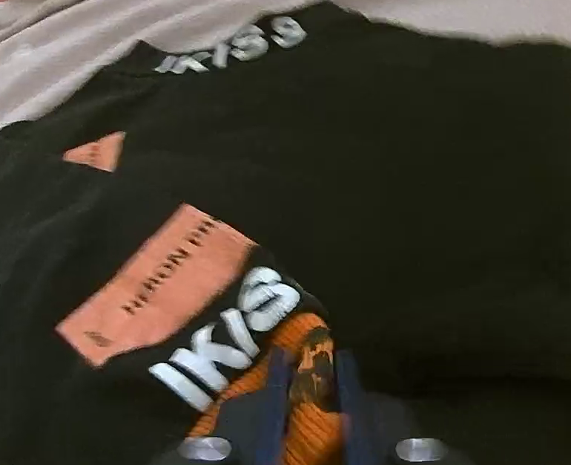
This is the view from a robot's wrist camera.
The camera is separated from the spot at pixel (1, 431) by 5.4 inches.
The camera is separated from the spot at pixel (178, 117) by 9.1 inches.
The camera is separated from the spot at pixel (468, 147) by 6.4 inches.
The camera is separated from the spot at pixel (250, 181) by 7.2 inches.
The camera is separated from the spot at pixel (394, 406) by 3.7 inches.
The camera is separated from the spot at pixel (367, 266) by 5.7 inches.
